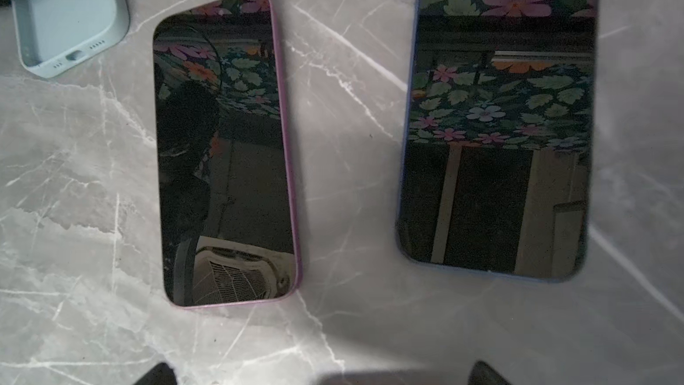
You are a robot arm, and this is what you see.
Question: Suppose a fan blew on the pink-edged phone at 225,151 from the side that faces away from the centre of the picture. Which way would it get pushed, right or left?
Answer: right

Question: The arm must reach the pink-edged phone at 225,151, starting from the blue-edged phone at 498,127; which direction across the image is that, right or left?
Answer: left

